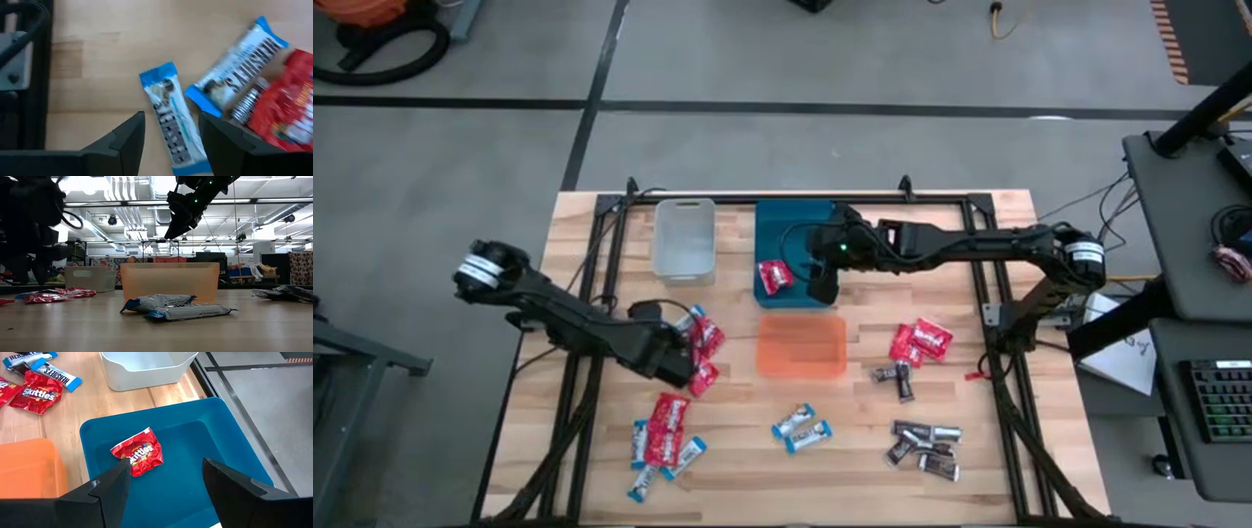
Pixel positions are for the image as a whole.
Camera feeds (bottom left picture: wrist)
The along-axis distance from the fingertips to the blue bin located at [230, 450] works out to 0.183 m.
The blue bin located at [230, 450] lies to the gripper's right.
